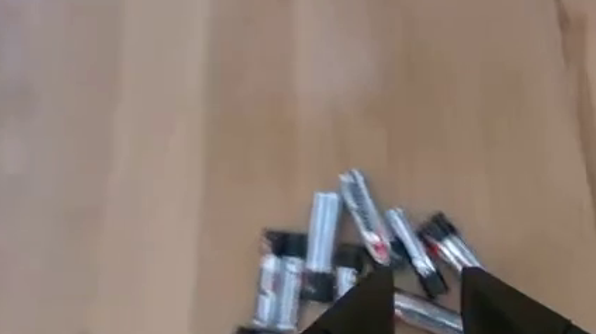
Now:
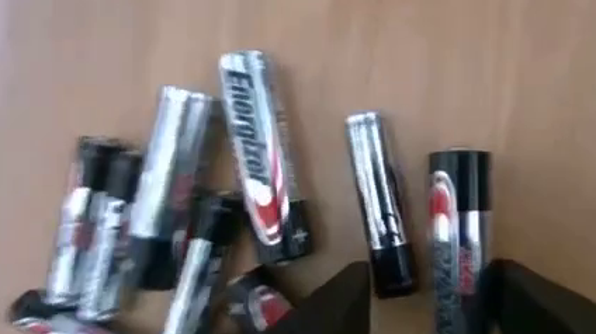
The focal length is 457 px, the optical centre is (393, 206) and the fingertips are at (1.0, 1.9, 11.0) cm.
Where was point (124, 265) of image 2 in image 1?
[303, 293]
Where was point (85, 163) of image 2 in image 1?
[272, 242]
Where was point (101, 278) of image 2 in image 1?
[292, 302]
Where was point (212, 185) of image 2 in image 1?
[346, 240]
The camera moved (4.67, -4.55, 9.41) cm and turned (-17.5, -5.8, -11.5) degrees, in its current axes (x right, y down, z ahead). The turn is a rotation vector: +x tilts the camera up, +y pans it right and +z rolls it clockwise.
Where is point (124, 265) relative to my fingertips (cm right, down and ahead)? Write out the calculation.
In image 1: (303, 293)
Lens distortion: small
Without the rotation = (303, 293) rotated by (17.5, 5.8, 11.5) degrees = (349, 138)
Shift in x = 349 − 124 = 225 px
Pixels from centre = 349 − 393 = -44 px
Depth = (focal length × move right − pixels from centre × move ahead) ÷ shift = (457 × 4.67 − (-44) × 9.41) ÷ 225 = (2134.19 − (-414.04)) ÷ 225 = 2548.23 ÷ 225 = 11.3 cm
Right of the camera = (x − centre x) × depth ÷ focal length = (124 − 393) × 11.3 ÷ 457 = -6.7 cm
Down from the camera = (y − centre y) × depth ÷ focal length = (265 − 206) × 11.3 ÷ 457 = 1.5 cm
Offset = (right, down, depth) − fingertips = (-6.7, 1.5, 11.3) − (1.0, 1.9, 11.0) = (-7.7, -0.4, 0.3) cm
Would closing now pinch that exact spot? no
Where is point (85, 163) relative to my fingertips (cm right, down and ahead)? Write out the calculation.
In image 1: (272, 242)
Lens distortion: small
Without the rotation = (272, 242) rotated by (17.5, 5.8, 11.5) degrees = (327, 81)
Shift in x = 327 − 85 = 242 px
Pixels from centre = 327 − 393 = -66 px
Depth = (focal length × move right − pixels from centre × move ahead) ÷ shift = (457 × 4.67 − (-66) × 9.41) ÷ 242 = (2134.19 − (-621.06)) ÷ 242 = 2755.25 ÷ 242 = 11.4 cm
Right of the camera = (x − centre x) × depth ÷ focal length = (85 − 393) × 11.4 ÷ 457 = -7.7 cm
Down from the camera = (y − centre y) × depth ÷ focal length = (163 − 206) × 11.4 ÷ 457 = -1.1 cm
Offset = (right, down, depth) − fingertips = (-7.7, -1.1, 11.4) − (1.0, 1.9, 11.0) = (-8.7, -3.0, 0.4) cm
Would closing now pinch that exact spot? no
